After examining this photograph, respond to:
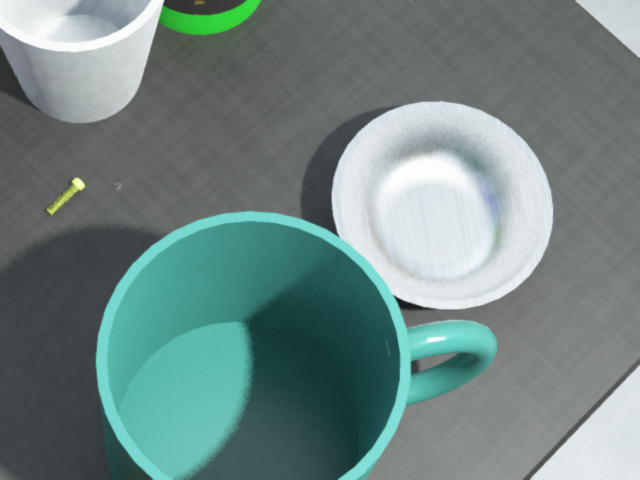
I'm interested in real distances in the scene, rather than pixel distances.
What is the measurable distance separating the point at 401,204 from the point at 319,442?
0.095 m

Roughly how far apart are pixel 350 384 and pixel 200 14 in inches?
5.95

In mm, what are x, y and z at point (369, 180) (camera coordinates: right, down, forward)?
(18, -22, 565)

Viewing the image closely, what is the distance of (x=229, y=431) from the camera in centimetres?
53.2

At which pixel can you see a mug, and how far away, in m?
[264,356], 0.543 m

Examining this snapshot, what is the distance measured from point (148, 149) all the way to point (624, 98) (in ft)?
0.607

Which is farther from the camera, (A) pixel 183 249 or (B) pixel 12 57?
(B) pixel 12 57

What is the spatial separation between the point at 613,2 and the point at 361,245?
1177 mm

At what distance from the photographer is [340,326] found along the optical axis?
1.659ft

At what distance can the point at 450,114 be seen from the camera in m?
0.563

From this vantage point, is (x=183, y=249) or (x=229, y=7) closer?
(x=183, y=249)

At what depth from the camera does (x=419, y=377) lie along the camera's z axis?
1.699 ft

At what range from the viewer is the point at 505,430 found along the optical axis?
21.52 inches

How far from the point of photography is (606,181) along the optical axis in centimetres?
58.5

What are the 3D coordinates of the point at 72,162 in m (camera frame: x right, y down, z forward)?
(-0.091, -0.028, 0.566)

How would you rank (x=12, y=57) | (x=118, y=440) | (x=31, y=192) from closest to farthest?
(x=118, y=440)
(x=12, y=57)
(x=31, y=192)

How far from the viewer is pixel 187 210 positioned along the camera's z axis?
1.850ft

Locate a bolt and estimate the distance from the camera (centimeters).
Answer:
[66, 195], 55.8 centimeters

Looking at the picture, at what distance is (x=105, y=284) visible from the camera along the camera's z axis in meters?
0.551
